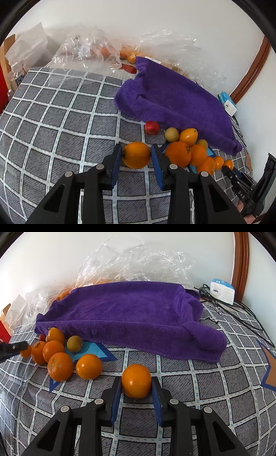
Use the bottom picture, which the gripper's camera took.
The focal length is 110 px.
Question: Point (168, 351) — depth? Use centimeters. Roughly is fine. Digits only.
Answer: 14

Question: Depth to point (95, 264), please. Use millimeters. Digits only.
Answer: 337

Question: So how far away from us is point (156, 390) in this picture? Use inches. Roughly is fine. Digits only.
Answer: 3

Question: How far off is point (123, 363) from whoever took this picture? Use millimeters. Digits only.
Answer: 146

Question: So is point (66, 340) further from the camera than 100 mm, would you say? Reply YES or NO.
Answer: YES.

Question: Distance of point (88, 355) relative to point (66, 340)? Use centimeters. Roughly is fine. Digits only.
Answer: 10

